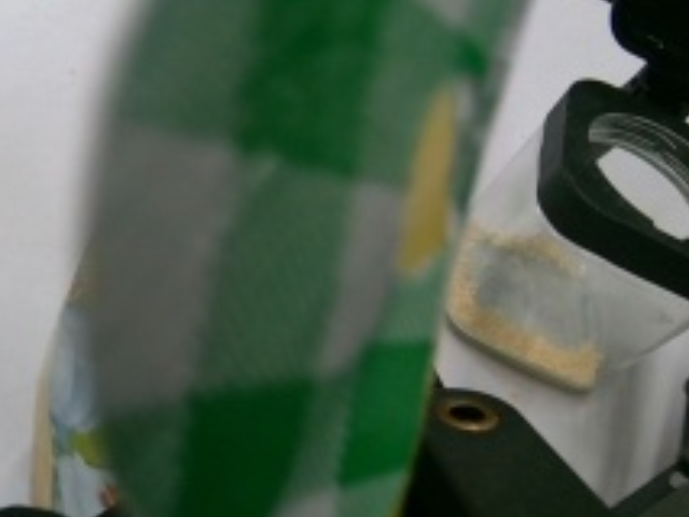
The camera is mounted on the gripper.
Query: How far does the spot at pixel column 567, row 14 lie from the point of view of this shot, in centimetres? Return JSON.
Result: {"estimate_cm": 48.4}
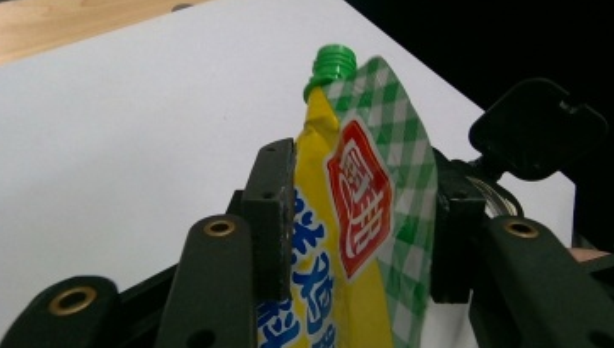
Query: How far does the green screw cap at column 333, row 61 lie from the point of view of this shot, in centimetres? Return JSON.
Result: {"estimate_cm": 12.2}
